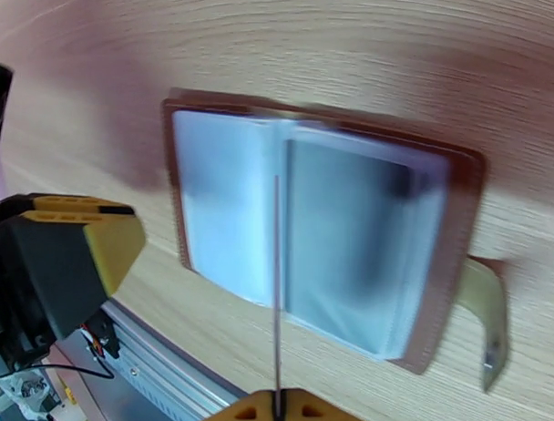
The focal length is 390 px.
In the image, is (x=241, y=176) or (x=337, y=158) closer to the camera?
(x=337, y=158)

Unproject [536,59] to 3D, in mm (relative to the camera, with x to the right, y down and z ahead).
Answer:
(82, -48, 92)

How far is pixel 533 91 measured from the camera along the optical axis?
0.317 ft

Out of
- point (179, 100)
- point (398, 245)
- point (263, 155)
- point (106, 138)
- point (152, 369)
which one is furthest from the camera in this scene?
point (152, 369)

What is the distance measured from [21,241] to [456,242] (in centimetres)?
17.7

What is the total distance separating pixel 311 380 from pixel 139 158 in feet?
0.570

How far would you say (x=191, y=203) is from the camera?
20.1 centimetres

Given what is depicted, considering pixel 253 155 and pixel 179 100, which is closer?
pixel 253 155

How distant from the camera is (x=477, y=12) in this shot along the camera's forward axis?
9.8 centimetres

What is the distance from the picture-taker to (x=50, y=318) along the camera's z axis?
15.1cm

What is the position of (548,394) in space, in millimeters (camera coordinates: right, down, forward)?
(123, 82, 122)

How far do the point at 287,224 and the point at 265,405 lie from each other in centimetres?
9.2

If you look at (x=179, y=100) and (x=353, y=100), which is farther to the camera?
(x=179, y=100)

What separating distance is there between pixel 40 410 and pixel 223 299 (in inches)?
36.03

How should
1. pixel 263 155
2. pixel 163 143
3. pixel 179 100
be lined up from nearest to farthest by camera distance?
pixel 263 155 → pixel 179 100 → pixel 163 143

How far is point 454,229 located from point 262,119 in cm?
8.7

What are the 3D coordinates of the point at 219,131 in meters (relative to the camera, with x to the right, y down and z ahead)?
(-0.026, -0.035, 0.170)

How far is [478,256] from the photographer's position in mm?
128

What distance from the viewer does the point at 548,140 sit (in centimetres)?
9.9

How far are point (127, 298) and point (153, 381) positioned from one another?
11.9 cm

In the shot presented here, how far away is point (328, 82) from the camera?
0.141m

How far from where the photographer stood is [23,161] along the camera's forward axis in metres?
0.410

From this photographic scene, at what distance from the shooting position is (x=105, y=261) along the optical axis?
0.536 ft
